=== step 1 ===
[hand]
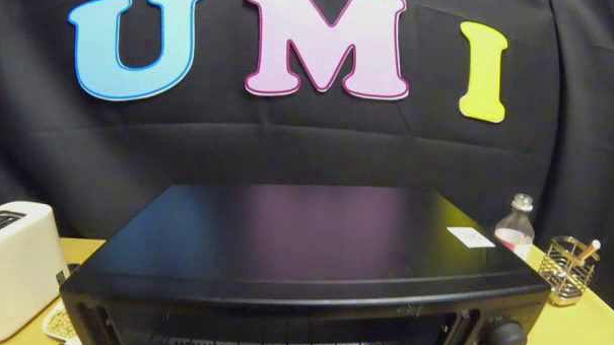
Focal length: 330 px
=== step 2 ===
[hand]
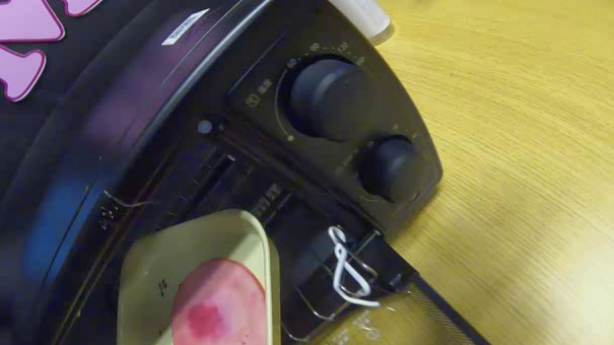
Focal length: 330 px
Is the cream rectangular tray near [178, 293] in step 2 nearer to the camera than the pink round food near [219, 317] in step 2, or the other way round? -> the pink round food
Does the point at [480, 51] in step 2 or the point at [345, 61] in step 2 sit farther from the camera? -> the point at [480, 51] in step 2
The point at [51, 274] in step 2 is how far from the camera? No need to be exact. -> ~114 mm
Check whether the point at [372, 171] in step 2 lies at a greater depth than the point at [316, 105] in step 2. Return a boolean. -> true
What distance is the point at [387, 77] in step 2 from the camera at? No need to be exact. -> ~153 mm
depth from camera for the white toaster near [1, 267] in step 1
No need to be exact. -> ~265 mm
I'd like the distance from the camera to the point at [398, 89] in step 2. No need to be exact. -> ~160 mm
